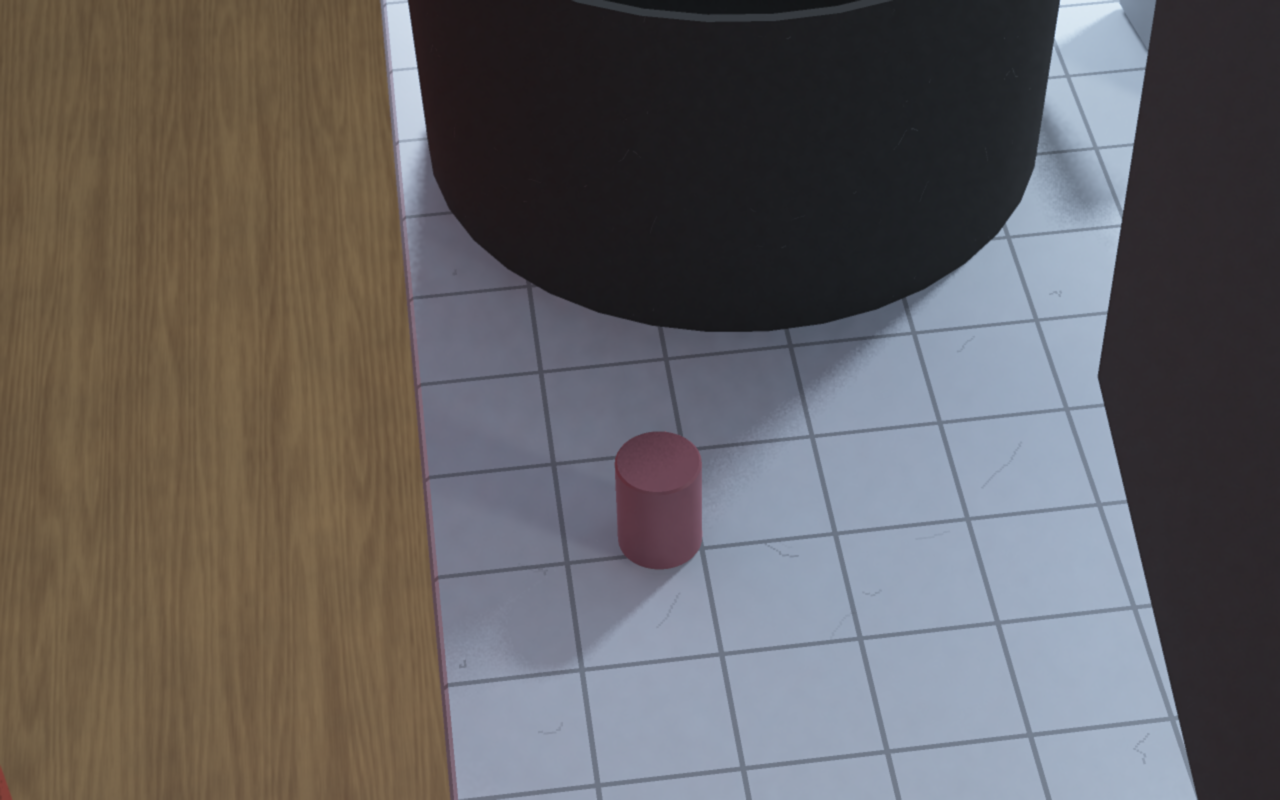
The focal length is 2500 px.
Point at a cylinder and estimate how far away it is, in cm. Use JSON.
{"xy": [659, 499], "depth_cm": 64.5}
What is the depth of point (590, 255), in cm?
71.9
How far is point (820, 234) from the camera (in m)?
0.703
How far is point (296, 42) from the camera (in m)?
1.989
